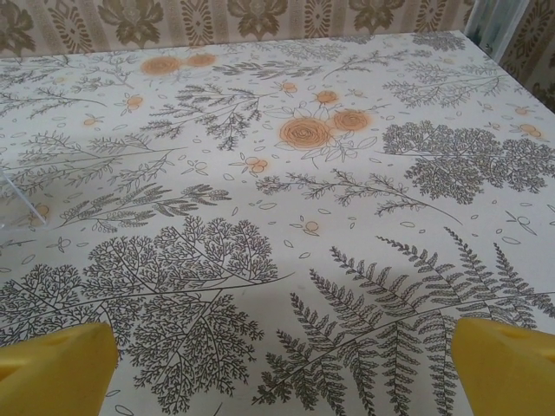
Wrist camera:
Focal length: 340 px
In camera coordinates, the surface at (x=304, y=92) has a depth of 12.0 in.
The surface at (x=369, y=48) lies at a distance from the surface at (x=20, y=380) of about 15.4 in.
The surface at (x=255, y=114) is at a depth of 11.1 in.
